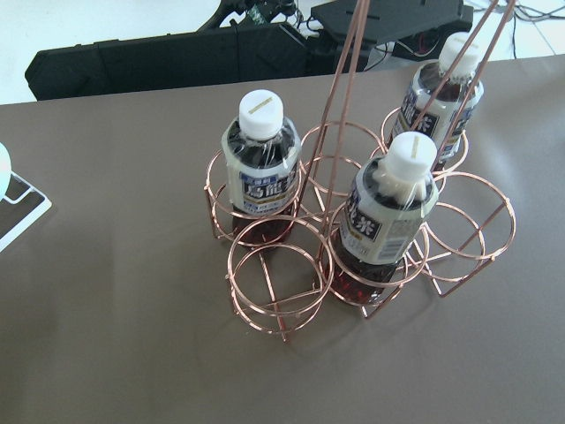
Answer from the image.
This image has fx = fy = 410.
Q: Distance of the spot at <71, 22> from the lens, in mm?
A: 780 mm
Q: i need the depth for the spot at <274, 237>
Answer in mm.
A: 430 mm
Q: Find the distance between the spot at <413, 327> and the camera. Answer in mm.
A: 431 mm
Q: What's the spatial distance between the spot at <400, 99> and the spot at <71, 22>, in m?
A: 0.637 m
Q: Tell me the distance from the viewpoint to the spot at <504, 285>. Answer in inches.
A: 18.1 in
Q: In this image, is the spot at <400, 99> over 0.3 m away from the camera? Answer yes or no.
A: yes
